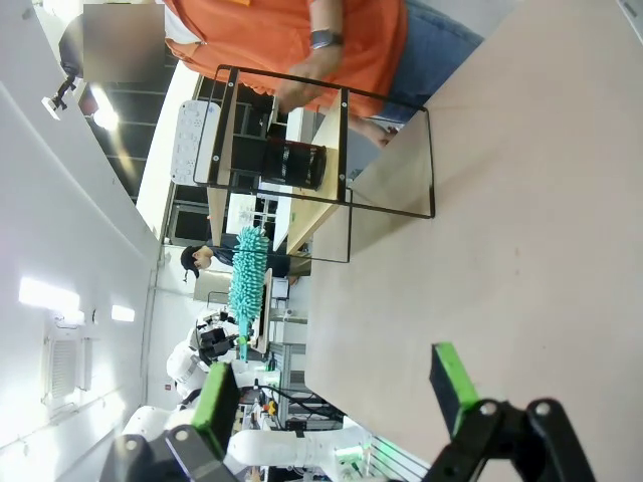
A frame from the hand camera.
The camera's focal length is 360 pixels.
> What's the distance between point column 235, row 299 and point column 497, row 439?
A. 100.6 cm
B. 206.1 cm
A
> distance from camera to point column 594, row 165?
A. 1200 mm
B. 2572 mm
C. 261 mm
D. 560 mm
C
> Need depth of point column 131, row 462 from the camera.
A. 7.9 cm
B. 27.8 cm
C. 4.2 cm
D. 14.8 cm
A
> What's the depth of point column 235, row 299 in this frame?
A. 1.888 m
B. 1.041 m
B
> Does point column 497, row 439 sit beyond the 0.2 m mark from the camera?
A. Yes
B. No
B
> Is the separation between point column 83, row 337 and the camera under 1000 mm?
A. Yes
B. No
B
